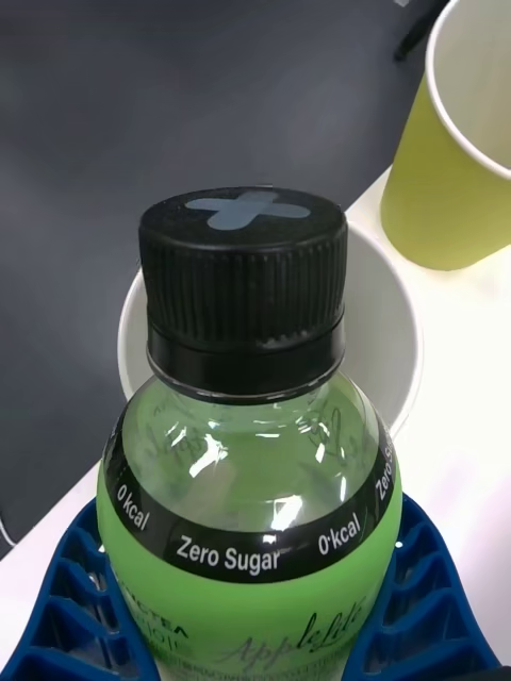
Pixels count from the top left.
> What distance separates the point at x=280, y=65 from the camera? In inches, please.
It's about 58.3 inches away.
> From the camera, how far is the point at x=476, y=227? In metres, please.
Estimated at 0.391 metres.
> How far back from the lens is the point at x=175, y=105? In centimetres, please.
It's 145.5 centimetres away.
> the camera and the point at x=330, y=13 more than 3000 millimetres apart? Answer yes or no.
no
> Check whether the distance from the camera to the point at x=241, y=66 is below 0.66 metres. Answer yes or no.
no
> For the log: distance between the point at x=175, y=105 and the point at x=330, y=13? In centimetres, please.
Best guess: 67.7 centimetres.
